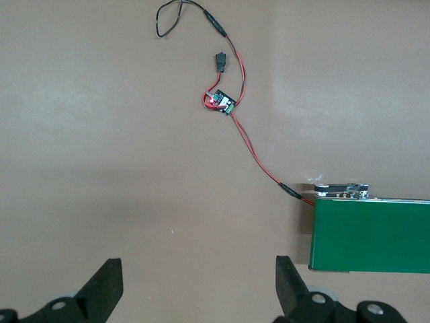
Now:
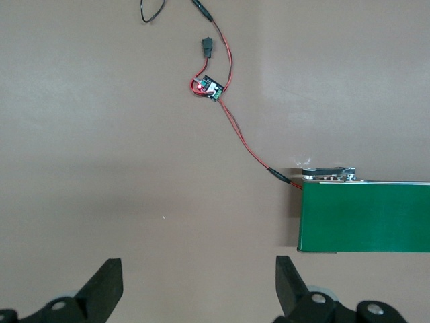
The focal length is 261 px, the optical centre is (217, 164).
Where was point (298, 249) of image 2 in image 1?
[310, 268]
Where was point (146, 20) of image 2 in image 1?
[160, 35]
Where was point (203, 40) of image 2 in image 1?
[216, 55]
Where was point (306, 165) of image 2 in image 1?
[318, 181]
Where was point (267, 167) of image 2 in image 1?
[278, 183]
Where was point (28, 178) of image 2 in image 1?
[37, 189]
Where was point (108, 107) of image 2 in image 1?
[120, 119]
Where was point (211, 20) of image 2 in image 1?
[225, 36]
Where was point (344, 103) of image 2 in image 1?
[356, 119]
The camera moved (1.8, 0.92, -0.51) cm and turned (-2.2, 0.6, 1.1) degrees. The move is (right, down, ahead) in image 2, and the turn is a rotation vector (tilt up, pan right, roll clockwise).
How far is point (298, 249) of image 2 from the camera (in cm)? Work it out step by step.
Same point in image 1: (310, 268)
Lens distortion: small
Without the rotation = (310, 268) rotated by (2.2, -0.6, -1.1) degrees = (307, 254)
Parallax in x = 307 - 298 = 9 px, too small to triangulate
Depth: about 55.7 cm
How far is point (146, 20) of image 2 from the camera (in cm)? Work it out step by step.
Same point in image 1: (160, 35)
Lens distortion: small
Without the rotation = (160, 35) rotated by (2.2, -0.6, -1.1) degrees = (153, 23)
Parallax in x = 153 - 146 = 7 px, too small to triangulate
Depth: about 53.9 cm
